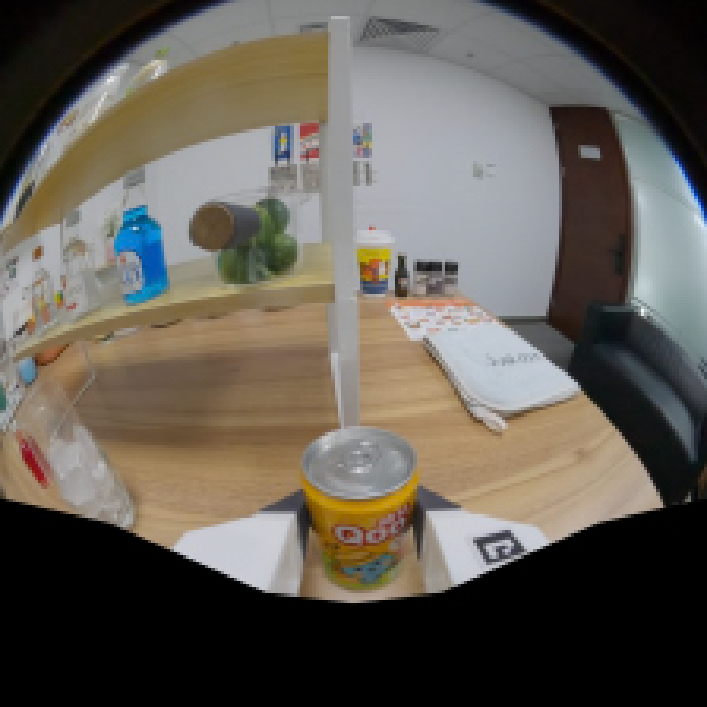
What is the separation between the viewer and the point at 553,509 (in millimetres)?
157

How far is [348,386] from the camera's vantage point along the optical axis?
0.17 m

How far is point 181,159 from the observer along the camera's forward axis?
1.29 m

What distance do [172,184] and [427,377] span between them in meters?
2.17

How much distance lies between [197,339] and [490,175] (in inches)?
91.46

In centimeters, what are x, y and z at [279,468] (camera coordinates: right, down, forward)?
(-6.5, 10.0, 22.2)

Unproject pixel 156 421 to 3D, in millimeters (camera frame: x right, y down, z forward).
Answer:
(-239, 80, 263)

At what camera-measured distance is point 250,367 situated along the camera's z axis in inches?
14.56

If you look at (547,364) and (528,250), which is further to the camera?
(528,250)

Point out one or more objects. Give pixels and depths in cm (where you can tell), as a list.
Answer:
- wooden shelf (206, 291): 14.4 cm
- yellow soda can (361, 509): 9.7 cm
- folded white cloth (503, 370): 31.3 cm
- clear glass (71, 459)
- wooden table (238, 427): 26.5 cm
- white post (342, 222): 12.3 cm

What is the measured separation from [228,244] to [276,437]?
0.687 ft

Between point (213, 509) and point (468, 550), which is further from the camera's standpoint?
point (213, 509)

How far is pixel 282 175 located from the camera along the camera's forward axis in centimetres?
152.6

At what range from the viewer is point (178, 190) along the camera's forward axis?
1411mm

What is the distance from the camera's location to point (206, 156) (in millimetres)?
1332

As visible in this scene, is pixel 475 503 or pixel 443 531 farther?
pixel 475 503

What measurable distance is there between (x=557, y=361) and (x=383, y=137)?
2.12 meters

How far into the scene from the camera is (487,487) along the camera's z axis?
194mm
